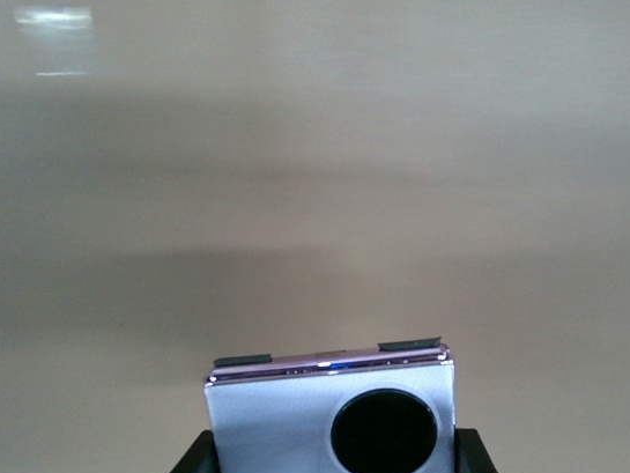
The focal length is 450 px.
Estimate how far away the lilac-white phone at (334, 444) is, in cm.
14.0
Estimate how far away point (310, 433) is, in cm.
13.6
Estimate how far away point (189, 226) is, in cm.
26.3
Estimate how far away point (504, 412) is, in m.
0.353
